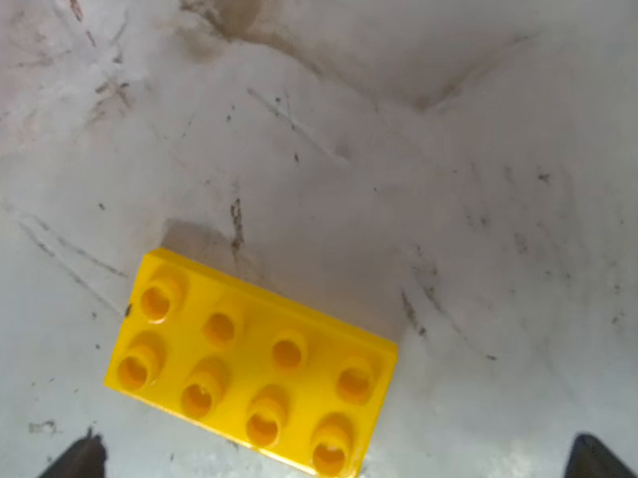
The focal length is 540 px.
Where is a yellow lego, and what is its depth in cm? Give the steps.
Position in the image: (244, 362)
Edge pixels: (127, 317), (377, 419)
Span in pixels = √((377 - 127)² + (419 - 317)²) = 270 px
Actual span ≈ 6.2 cm
Distance = focal length · actual span / span in pixels = 540 · 6.2 / 270 = 12.4 cm
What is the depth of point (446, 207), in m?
0.130
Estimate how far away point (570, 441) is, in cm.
12.8
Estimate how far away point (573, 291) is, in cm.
12.7
